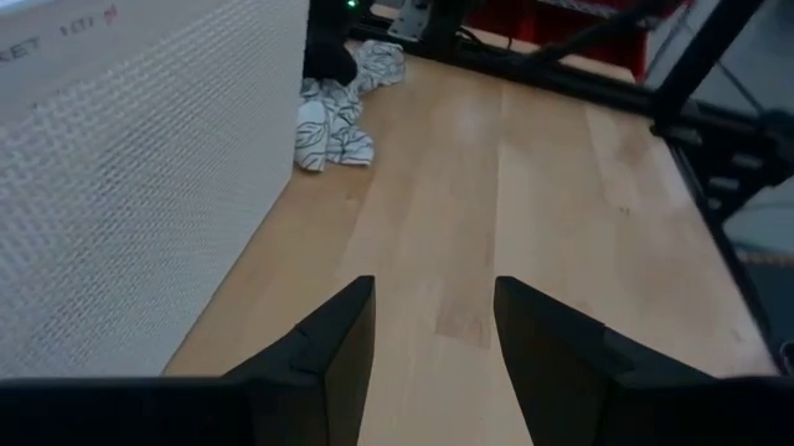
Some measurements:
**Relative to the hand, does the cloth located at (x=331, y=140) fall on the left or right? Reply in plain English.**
From the hand's current position, the cloth located at (x=331, y=140) is to the left.

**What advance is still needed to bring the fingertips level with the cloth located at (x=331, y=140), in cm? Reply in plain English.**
The approach-axis offset between the TCP and the cloth located at (x=331, y=140) is 31.2 cm.

